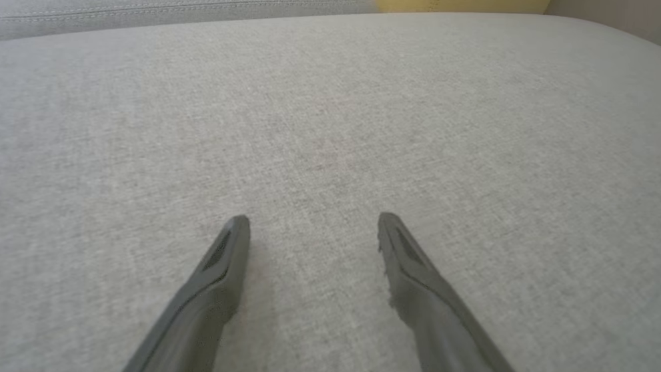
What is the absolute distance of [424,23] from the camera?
0.997ft

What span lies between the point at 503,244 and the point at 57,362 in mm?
142

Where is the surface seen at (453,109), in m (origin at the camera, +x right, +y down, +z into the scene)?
(0.068, -0.042, 0.184)

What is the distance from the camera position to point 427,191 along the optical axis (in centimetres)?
13.5

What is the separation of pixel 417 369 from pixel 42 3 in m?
0.49

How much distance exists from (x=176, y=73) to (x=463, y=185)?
158mm

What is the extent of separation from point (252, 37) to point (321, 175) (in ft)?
0.50

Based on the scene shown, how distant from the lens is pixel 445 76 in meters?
0.21

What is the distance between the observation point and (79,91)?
0.15m

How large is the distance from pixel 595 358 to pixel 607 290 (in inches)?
1.16

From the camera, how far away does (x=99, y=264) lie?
3.64 inches

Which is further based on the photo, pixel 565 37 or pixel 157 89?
pixel 565 37

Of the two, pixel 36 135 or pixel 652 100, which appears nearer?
pixel 36 135

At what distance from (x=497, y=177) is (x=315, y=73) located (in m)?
0.11

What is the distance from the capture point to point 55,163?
0.385 ft

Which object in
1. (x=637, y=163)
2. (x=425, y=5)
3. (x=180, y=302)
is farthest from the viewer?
(x=425, y=5)

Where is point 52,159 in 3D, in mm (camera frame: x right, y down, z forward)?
(-108, -10, 118)

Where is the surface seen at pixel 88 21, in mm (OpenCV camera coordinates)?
(-270, -185, 346)

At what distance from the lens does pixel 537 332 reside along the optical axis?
0.10 m

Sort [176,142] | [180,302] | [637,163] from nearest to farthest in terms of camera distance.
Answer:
[180,302] → [176,142] → [637,163]

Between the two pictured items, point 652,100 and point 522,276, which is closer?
point 522,276

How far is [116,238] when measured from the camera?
99 millimetres

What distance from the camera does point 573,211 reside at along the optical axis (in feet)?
0.47
